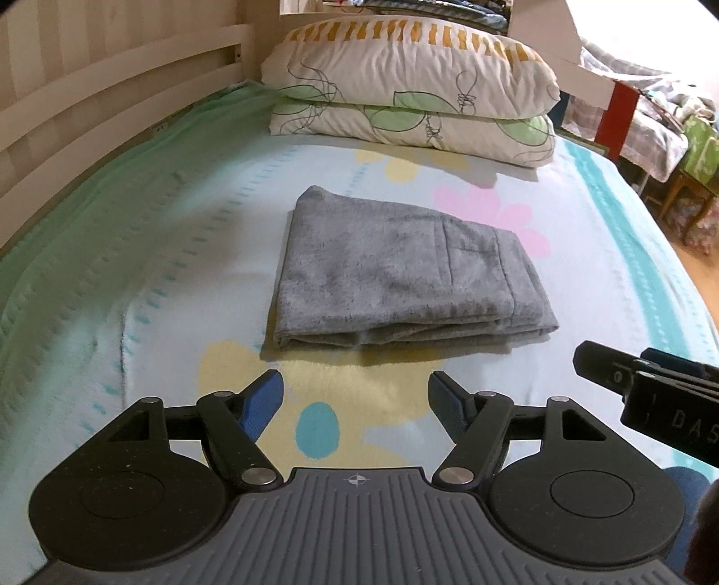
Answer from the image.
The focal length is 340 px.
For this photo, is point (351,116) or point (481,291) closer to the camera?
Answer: Point (481,291)
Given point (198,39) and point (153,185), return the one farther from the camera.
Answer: Point (198,39)
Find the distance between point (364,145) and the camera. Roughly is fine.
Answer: Roughly 68 centimeters
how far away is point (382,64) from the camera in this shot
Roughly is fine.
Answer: Roughly 56 centimeters
